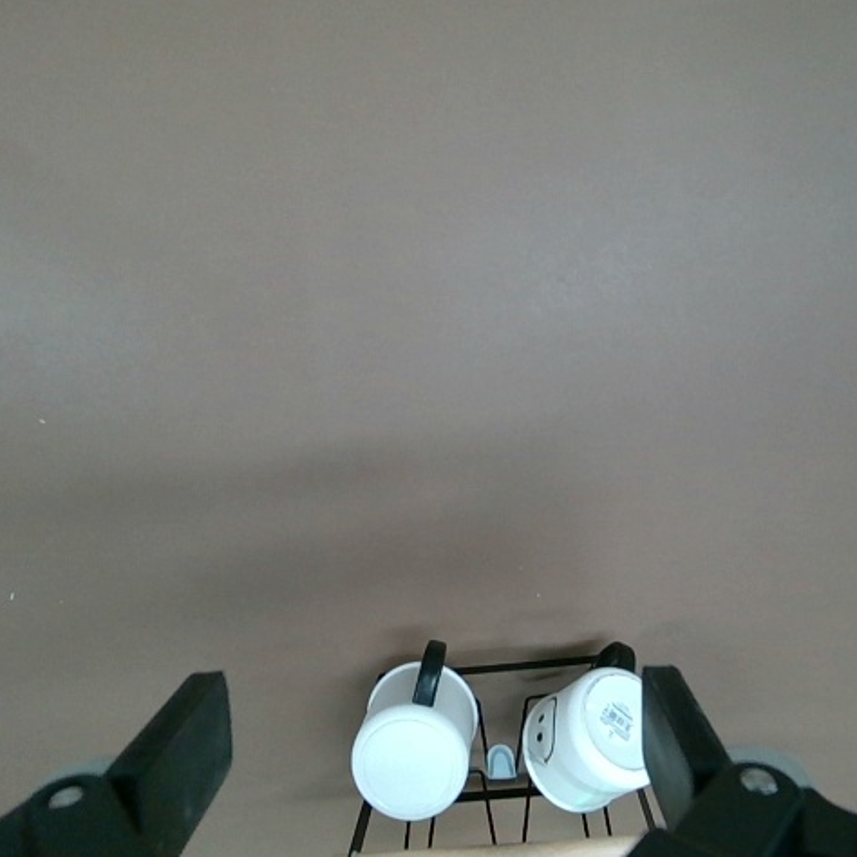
how far the cup near (413, 743) from gripper fingers
Use m. Number only. 0.391
